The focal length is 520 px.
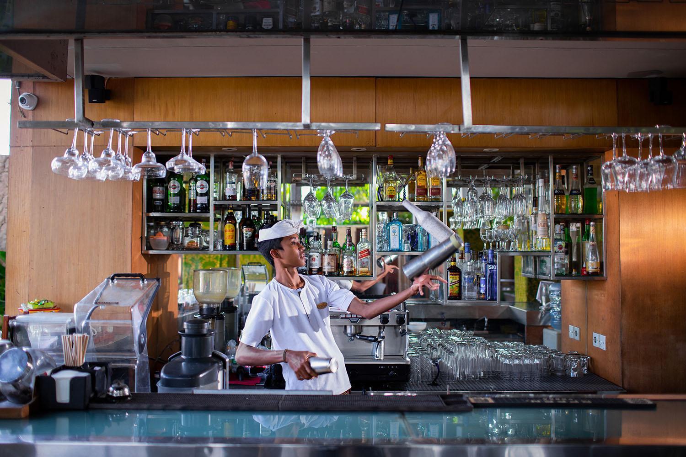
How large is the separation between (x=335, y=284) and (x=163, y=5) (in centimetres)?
169

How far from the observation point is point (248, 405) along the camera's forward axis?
1943 mm

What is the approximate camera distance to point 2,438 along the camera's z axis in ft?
5.45

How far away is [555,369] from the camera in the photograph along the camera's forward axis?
3822mm

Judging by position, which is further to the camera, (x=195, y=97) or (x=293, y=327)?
(x=195, y=97)

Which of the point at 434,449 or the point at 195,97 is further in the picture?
the point at 195,97

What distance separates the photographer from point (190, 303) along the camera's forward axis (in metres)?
5.60

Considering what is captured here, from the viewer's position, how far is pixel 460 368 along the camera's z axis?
364cm

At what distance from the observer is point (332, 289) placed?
3.00 m

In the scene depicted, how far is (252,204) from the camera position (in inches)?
147

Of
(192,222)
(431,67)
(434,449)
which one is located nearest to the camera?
(434,449)

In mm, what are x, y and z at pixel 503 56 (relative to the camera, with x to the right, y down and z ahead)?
(981, -1048, 3146)

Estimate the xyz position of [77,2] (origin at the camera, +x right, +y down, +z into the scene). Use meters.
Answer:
(-1.12, -0.96, 2.18)

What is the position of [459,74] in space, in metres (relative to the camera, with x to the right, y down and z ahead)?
(0.79, -1.05, 3.50)

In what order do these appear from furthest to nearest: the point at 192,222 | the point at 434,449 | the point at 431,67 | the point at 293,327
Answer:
the point at 192,222 → the point at 431,67 → the point at 293,327 → the point at 434,449

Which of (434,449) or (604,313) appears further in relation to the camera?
(604,313)

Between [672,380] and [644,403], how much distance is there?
1.84 m

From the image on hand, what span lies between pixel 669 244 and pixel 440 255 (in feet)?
7.29

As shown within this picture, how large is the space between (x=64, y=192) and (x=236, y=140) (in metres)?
1.26

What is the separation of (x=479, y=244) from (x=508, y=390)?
5888 mm

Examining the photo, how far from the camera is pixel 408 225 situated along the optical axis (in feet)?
13.0

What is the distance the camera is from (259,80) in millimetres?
3547

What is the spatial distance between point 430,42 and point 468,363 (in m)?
2.16
